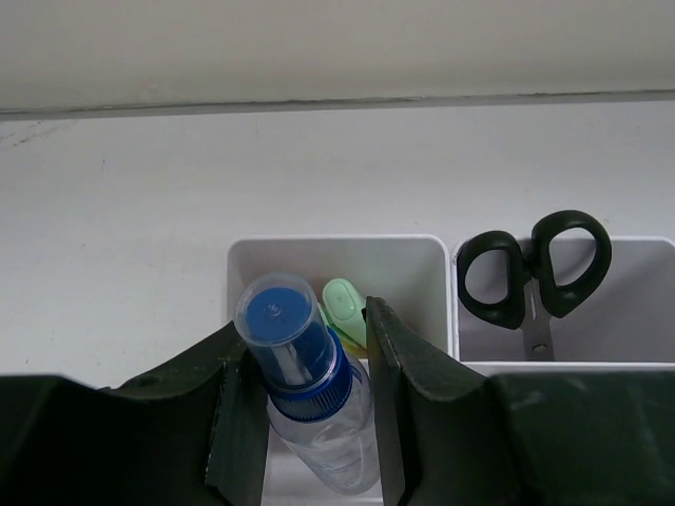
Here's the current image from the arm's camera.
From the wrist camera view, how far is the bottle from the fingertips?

approximately 4.8 cm

